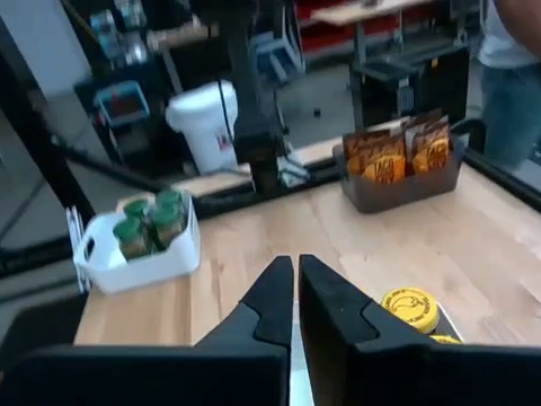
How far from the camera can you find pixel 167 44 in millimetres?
2430

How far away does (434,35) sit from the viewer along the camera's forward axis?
397.8 cm

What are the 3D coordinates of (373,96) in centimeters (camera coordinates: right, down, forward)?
(66.2, -68.5, 238.0)

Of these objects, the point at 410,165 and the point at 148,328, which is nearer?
the point at 148,328

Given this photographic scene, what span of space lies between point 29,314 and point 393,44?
4.047 metres

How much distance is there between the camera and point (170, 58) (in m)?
2.494

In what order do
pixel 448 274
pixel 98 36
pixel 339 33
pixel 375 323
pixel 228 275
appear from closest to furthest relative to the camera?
pixel 375 323
pixel 448 274
pixel 228 275
pixel 98 36
pixel 339 33

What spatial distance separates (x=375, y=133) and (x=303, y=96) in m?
3.228

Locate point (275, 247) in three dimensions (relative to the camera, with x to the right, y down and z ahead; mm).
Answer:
(8, 75, 618)

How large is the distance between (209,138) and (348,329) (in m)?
2.465

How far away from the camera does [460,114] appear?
8.332 ft

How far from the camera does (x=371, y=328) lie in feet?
0.208

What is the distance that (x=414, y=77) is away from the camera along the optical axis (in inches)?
87.21

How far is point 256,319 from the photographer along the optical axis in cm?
6.6

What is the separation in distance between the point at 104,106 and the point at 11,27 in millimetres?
2822

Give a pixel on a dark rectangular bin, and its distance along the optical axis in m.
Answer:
[400, 187], 0.613 m

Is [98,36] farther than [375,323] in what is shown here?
Yes

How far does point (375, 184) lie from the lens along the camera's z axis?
1.978 ft
